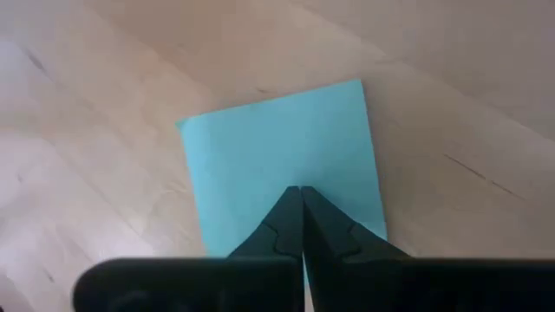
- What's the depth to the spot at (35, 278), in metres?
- 0.174 m.
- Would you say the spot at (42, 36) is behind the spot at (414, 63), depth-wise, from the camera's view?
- Yes.
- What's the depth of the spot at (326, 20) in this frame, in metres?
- 0.085 m.
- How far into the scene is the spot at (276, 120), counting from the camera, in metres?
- 0.097 m.
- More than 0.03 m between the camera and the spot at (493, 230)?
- Yes.
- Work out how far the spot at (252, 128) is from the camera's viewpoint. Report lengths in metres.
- 0.100 m.
